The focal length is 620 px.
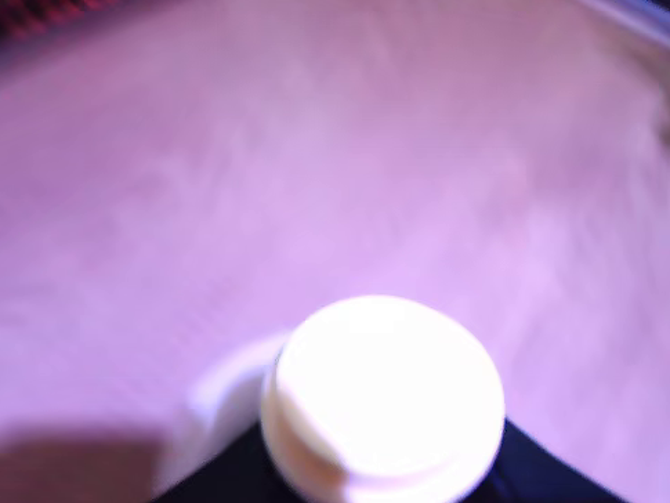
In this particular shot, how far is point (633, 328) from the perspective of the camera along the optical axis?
0.988 feet

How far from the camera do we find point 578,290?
309 mm

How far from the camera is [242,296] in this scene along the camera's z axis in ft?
0.906

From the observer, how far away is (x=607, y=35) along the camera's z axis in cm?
45.2

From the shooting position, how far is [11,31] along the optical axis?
34.8cm

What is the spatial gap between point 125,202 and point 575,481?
0.836 feet

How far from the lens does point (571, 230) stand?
333 mm

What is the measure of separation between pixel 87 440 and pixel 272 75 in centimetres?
22.5

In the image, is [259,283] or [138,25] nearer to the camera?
[259,283]

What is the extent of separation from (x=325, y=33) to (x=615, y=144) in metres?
0.193

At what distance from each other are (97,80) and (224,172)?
0.295ft

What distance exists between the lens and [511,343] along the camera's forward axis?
0.935 ft

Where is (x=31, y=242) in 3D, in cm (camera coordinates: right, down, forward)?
(-13.1, -0.4, 27.4)

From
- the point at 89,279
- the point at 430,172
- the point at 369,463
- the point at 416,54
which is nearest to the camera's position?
the point at 369,463

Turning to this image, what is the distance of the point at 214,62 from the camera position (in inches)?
14.33

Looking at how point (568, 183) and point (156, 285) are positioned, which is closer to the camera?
point (156, 285)

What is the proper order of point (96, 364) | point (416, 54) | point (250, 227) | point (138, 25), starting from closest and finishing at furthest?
point (96, 364) → point (250, 227) → point (138, 25) → point (416, 54)

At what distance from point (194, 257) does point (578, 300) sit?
18.7cm

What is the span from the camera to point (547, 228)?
13.01 inches

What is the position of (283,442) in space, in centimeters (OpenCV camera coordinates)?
(-0.7, 2.7, 8.9)

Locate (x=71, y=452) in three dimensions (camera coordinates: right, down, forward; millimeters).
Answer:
(-94, 72, 227)

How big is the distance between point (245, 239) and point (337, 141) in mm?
85

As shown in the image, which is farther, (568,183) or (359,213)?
(568,183)
